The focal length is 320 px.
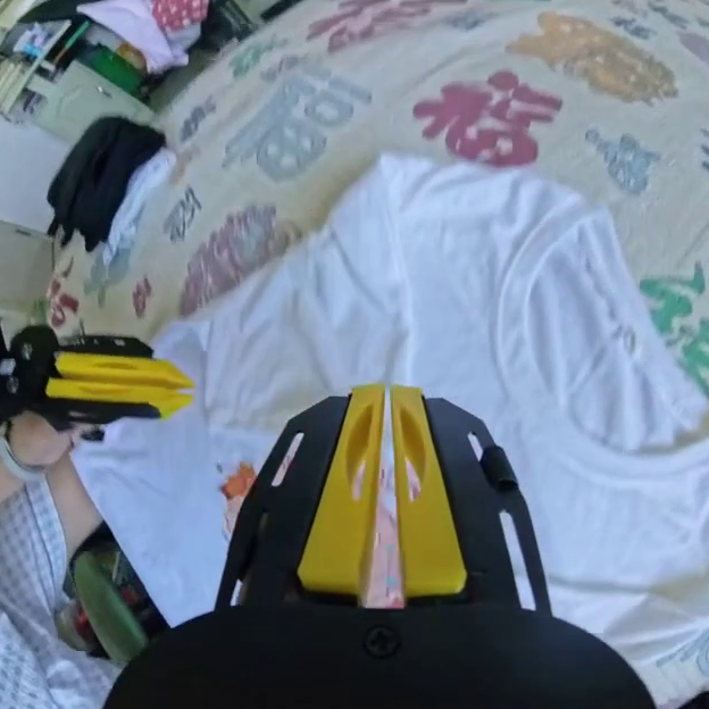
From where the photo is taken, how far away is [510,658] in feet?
0.105

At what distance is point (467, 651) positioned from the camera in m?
0.035

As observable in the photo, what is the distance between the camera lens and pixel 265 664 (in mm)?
35

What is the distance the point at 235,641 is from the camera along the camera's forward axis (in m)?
0.039

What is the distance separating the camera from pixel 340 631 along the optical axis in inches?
1.59

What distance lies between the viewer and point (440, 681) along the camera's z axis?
31 millimetres

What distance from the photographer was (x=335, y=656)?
0.036m

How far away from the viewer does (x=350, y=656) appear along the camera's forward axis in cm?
3.6

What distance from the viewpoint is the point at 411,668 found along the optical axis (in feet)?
0.110

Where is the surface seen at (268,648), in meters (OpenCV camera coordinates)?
(-0.016, 0.048, 0.038)

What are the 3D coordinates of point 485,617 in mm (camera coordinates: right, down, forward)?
(22, 45, 40)
